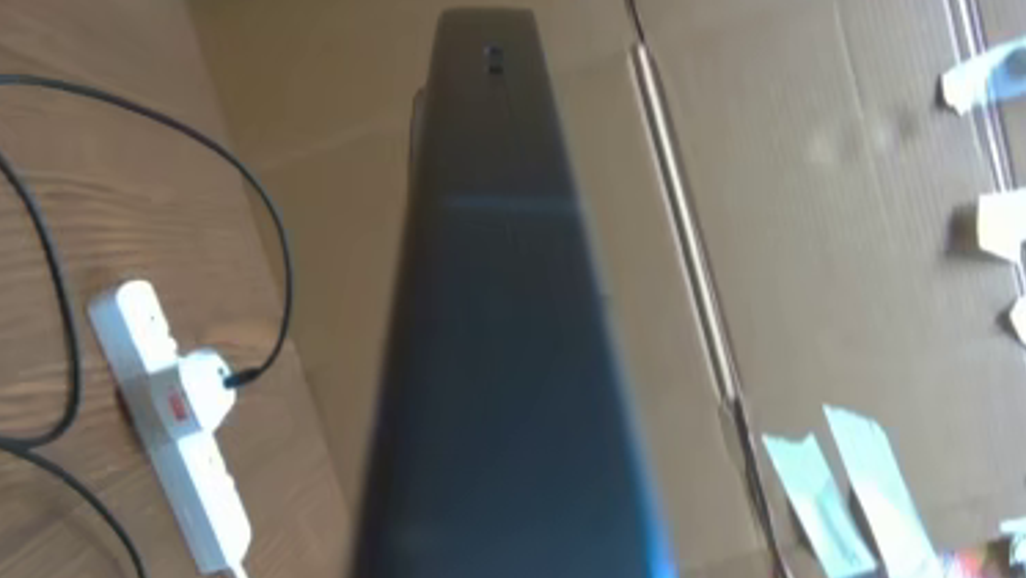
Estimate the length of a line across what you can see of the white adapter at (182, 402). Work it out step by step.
True span ~ 20.3 cm
Edge pixels: (132, 281), (245, 550)
Span in the image = sqrt((245 - 132)**2 + (550 - 281)**2) = 292 px
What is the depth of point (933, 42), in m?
0.844
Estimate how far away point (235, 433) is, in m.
0.747
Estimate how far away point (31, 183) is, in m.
0.548
